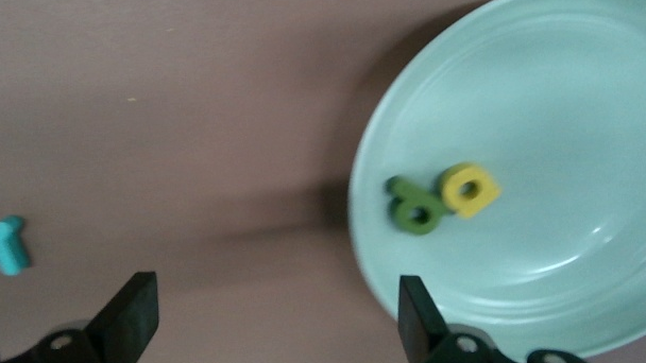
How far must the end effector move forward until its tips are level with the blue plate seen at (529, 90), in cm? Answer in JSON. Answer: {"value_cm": 4.3}
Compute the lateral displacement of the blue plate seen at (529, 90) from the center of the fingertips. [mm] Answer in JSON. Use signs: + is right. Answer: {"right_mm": 119}
